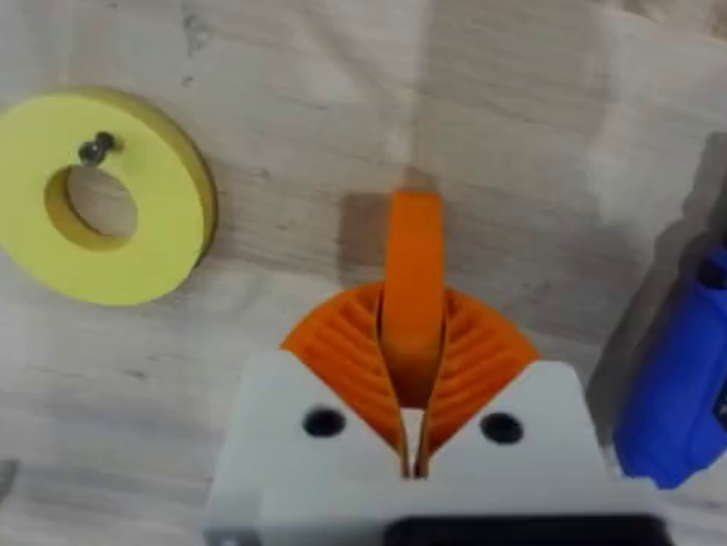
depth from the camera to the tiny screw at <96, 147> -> Depth: 21 cm.
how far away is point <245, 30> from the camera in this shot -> Point <245, 30> sits about 21 cm away.
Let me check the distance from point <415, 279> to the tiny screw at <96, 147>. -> It's about 12 cm.
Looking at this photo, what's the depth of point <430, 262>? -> Approximately 19 cm.
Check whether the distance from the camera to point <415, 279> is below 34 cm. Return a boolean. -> true
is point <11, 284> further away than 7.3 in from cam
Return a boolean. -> true
